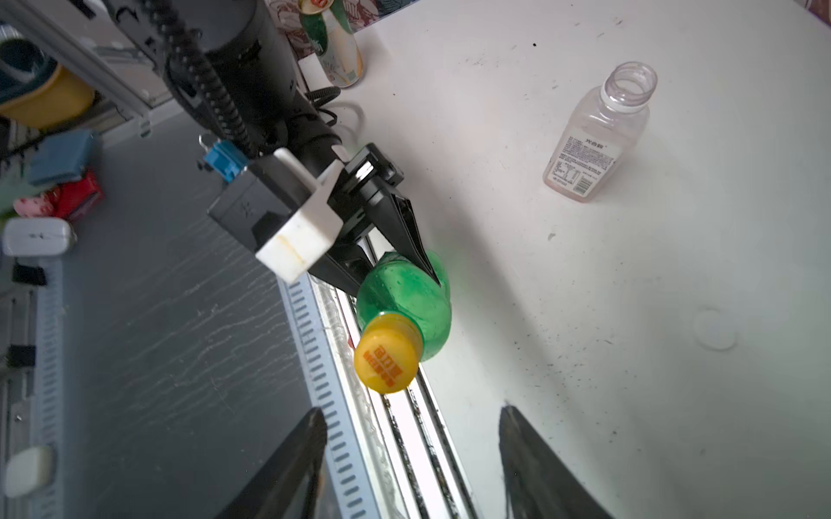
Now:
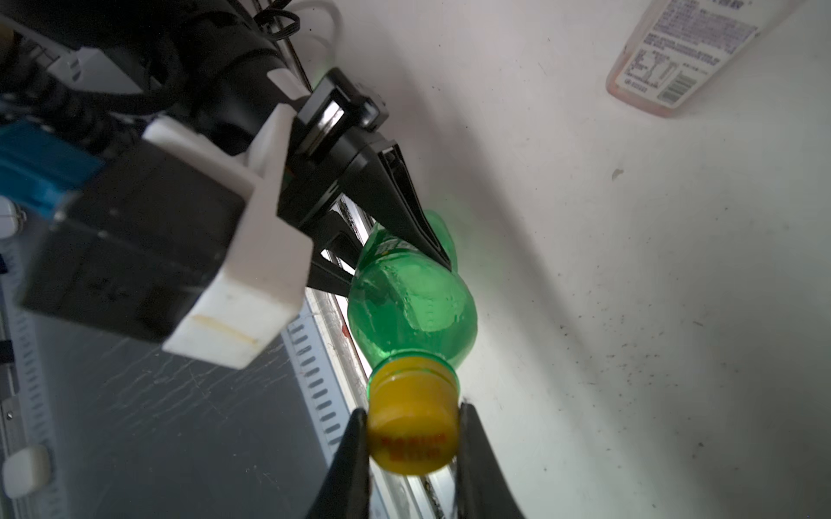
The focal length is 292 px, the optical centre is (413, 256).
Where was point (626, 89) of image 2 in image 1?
[555, 182]
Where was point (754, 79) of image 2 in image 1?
[633, 184]
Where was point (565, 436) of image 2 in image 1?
hidden
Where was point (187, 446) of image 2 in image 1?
[198, 444]
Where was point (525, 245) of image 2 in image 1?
[490, 282]
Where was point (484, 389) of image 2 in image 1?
[458, 390]
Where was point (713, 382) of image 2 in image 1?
[620, 385]
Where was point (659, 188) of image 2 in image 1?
[579, 247]
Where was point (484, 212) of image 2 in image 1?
[461, 257]
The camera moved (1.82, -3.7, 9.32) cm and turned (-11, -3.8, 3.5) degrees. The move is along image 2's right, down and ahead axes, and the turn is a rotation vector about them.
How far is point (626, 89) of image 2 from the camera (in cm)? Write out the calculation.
In image 1: (555, 182)
Lens distortion: small, but non-square pixels can throw off triangulation
Depth by eye ~ 24.8 cm
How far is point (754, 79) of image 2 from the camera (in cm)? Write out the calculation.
In image 1: (633, 184)
Lens distortion: small, but non-square pixels can throw off triangulation
Depth by eye ~ 24.3 cm
